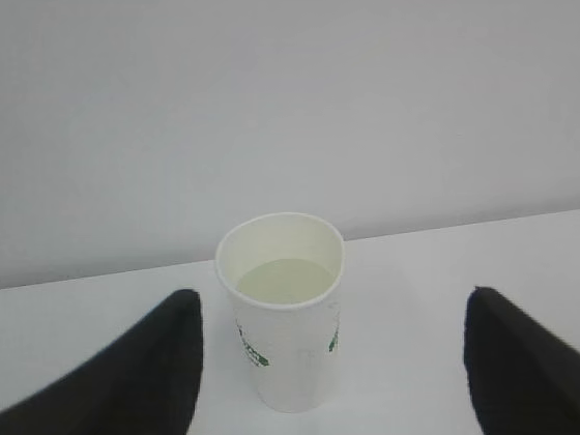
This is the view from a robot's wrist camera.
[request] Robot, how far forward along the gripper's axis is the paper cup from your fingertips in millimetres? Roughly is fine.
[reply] 136
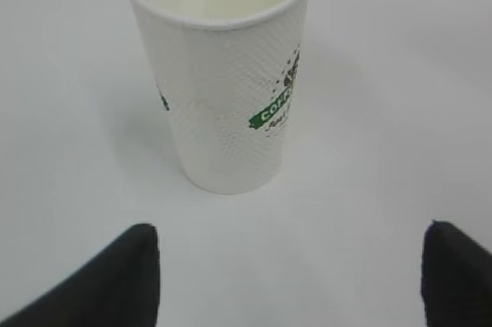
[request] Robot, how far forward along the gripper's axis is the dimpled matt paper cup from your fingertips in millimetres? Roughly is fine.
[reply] 84
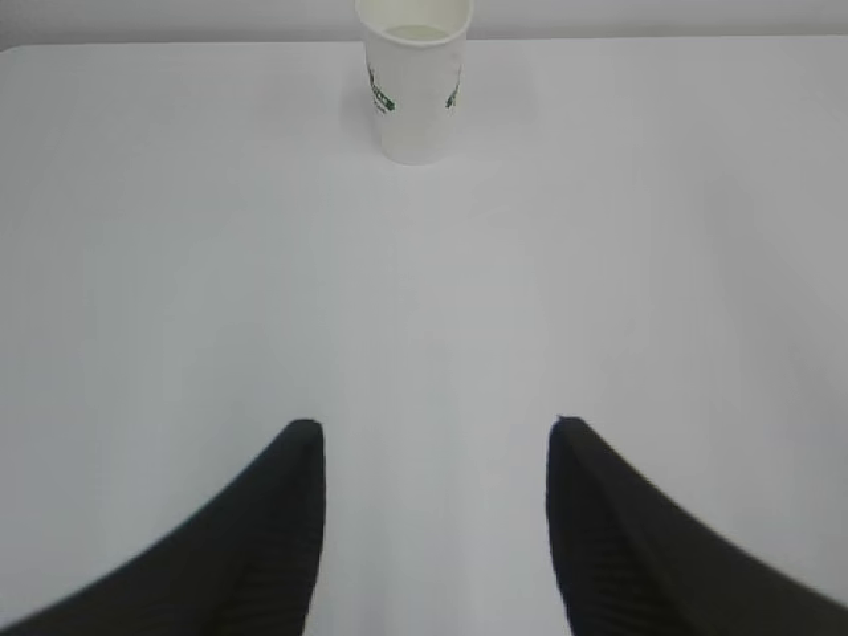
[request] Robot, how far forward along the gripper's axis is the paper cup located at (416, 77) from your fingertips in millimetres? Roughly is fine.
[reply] 371
